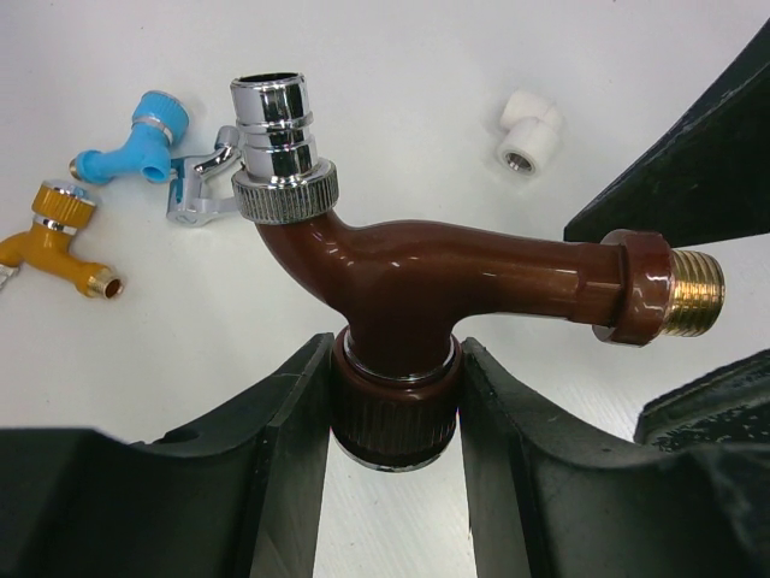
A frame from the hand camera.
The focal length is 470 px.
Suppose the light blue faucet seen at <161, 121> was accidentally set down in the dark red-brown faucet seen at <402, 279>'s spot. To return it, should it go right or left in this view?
Left.
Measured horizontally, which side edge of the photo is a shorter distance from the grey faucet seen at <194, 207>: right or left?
Left.
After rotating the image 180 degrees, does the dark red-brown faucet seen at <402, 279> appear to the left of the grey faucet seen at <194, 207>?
Yes.
